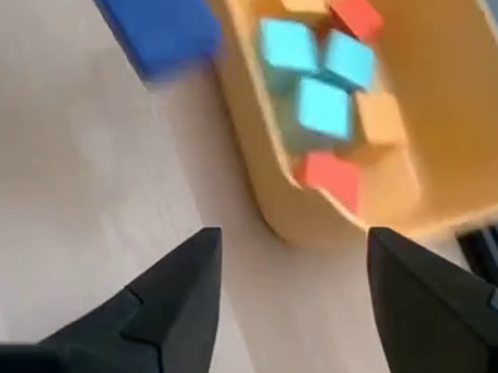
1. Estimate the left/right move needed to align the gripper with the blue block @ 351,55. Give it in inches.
Right 1.9 inches
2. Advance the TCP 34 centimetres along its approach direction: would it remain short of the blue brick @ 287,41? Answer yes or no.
No
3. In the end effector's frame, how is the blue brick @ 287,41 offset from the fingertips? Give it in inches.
Right 0.4 inches / up 1.0 inches / forward 6.8 inches
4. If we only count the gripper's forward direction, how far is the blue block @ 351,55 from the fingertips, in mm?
~186 millimetres
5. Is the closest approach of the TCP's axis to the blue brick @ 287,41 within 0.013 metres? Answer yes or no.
No
